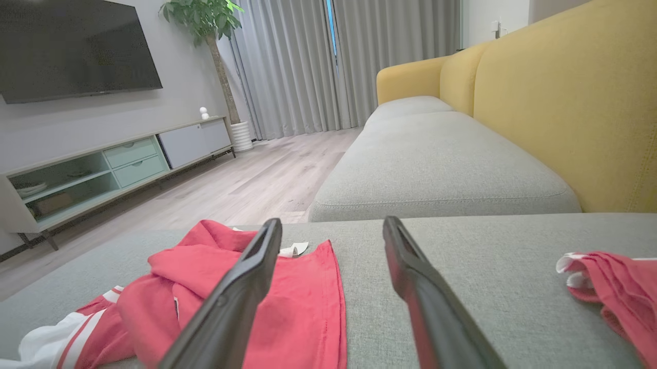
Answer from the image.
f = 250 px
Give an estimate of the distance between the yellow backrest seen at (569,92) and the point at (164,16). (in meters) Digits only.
3.462
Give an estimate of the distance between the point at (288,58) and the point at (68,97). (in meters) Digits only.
2.484
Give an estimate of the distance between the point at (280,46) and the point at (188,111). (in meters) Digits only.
1.539
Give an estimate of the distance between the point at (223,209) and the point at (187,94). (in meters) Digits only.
1.986
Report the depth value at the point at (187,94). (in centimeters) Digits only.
280.3
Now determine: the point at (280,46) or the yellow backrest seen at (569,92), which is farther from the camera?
point at (280,46)
